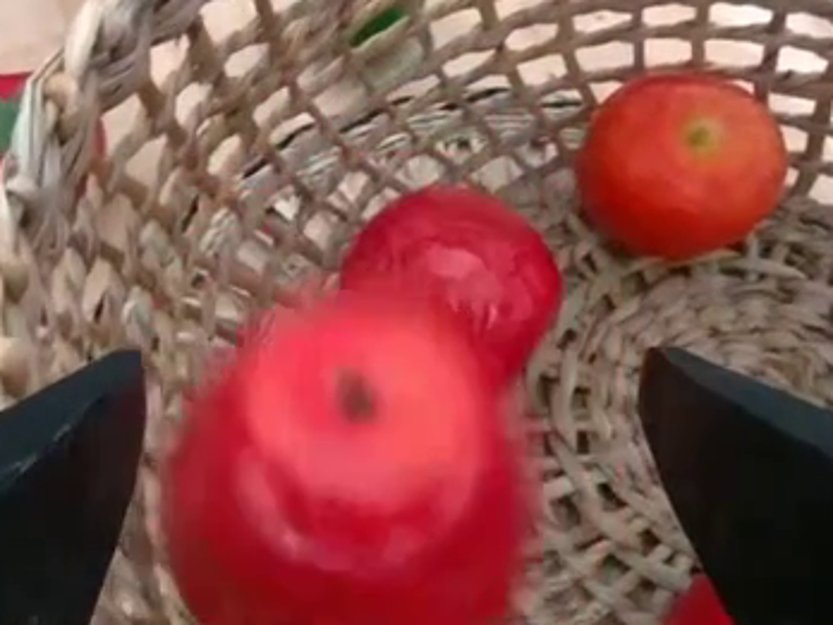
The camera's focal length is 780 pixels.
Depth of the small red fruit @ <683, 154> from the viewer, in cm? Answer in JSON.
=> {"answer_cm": 28}
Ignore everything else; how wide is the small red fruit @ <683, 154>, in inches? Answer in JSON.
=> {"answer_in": 3}
